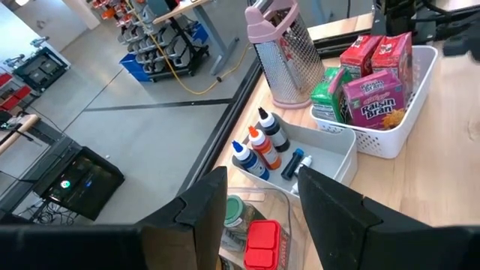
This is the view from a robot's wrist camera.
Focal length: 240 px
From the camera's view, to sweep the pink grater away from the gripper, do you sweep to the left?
no
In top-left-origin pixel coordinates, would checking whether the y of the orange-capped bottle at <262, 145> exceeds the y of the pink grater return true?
yes
